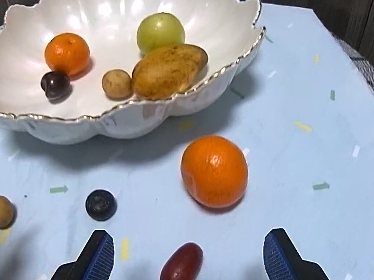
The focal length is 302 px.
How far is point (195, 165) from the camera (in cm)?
17.8
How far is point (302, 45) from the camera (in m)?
0.315
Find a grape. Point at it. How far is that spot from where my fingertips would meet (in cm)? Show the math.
Where the fingertips would meet: pixel (190, 238), depth ≈ 12.9 cm
Grape: pixel (180, 268), depth ≈ 15.8 cm
Ahead = object depth - fingertip depth = 15.8 - 12.9 = 2.9 cm
Right of the fingertips ≈ -0.5 cm
Down from the fingertips ≈ 2.5 cm
Straight-line distance = √(ahead² + right² + down²) = √(2.9² + (-0.5)² + 2.5²) = 3.9 cm
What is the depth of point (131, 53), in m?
0.307
